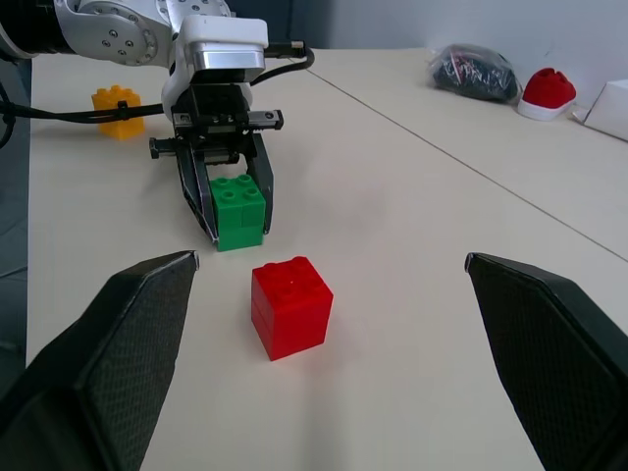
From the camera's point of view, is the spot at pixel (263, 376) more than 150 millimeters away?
yes

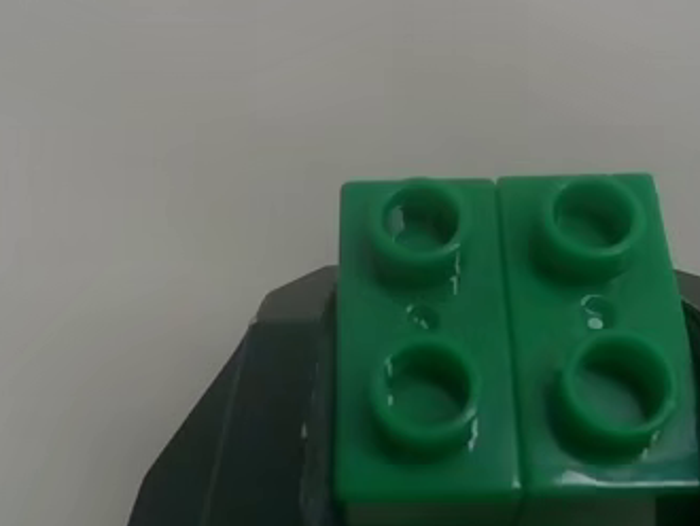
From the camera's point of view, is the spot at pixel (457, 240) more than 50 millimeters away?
yes

